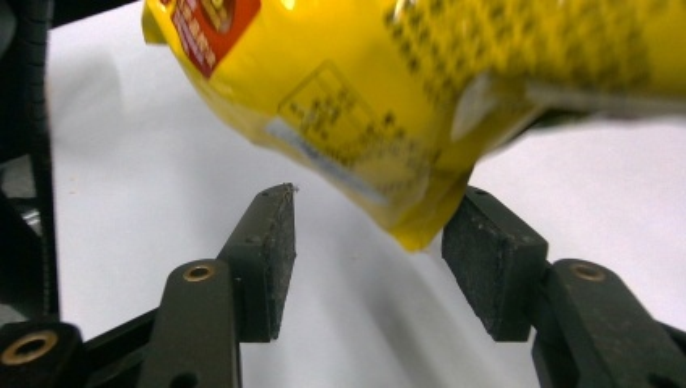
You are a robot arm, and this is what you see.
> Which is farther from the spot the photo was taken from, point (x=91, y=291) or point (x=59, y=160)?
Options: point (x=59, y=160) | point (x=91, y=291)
point (x=59, y=160)
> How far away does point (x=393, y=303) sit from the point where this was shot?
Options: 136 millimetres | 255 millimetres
136 millimetres
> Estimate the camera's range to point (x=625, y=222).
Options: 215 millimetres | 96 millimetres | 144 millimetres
144 millimetres
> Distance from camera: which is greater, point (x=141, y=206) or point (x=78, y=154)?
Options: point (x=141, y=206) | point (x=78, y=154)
point (x=78, y=154)
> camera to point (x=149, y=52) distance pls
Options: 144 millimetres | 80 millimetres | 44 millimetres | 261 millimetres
261 millimetres
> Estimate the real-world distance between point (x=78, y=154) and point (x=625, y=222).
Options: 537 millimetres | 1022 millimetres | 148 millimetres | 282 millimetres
282 millimetres
